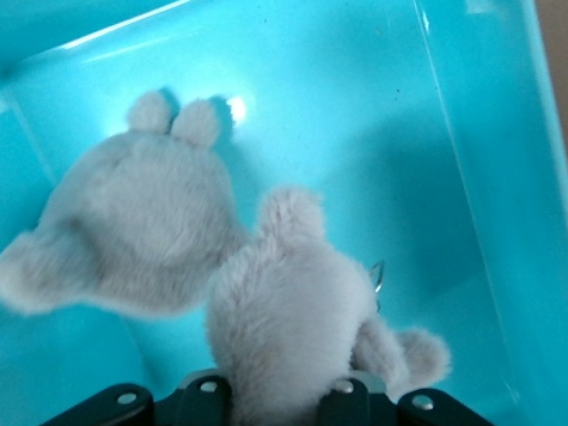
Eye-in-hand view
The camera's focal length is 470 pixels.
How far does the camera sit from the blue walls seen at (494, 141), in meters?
0.201 m
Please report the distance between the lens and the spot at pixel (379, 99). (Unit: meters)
0.246 m
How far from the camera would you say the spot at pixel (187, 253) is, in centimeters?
21.0 cm
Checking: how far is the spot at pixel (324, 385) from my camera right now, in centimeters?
11.3 cm
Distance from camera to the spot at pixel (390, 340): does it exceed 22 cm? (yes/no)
no
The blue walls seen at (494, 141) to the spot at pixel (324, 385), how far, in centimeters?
14.4 cm
